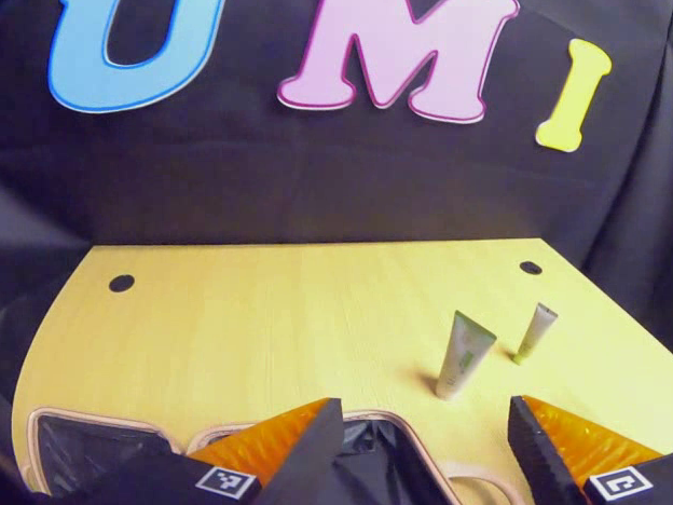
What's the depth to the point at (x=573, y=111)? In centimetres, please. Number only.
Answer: 51.9
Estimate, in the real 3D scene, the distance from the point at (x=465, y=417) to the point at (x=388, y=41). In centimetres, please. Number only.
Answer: 61.4
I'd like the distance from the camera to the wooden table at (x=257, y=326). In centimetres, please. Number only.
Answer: 52.1
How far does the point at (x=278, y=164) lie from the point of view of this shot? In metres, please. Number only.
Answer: 0.567
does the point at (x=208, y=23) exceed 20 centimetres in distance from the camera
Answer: yes
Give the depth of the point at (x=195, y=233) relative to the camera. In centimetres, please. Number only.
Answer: 64.9
